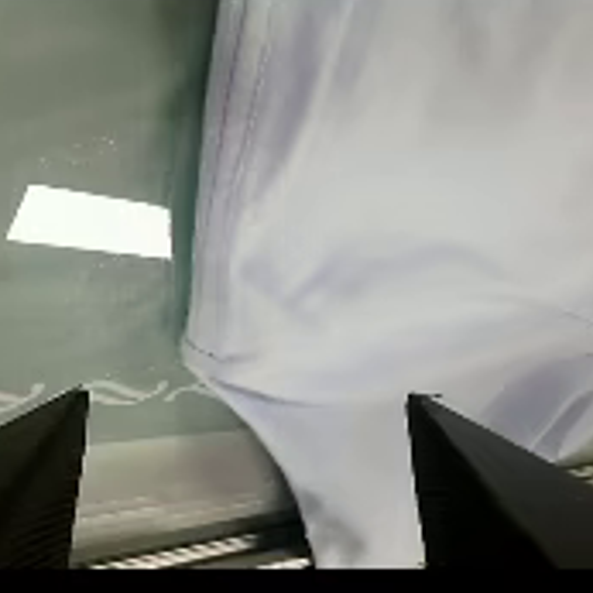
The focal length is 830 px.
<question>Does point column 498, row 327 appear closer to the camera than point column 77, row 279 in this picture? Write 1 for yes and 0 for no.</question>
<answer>0</answer>
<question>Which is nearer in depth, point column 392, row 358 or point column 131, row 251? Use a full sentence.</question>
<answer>Between point column 392, row 358 and point column 131, row 251, the lens is nearest to point column 131, row 251.</answer>
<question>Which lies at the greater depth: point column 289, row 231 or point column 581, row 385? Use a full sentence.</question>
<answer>In terms of distance to the camera, between point column 289, row 231 and point column 581, row 385 the larger belongs to point column 581, row 385.</answer>
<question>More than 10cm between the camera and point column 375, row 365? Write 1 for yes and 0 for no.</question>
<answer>1</answer>
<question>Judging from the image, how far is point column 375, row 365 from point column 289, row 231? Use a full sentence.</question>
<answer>As the crow flies, point column 375, row 365 to point column 289, row 231 is 8.8cm.</answer>
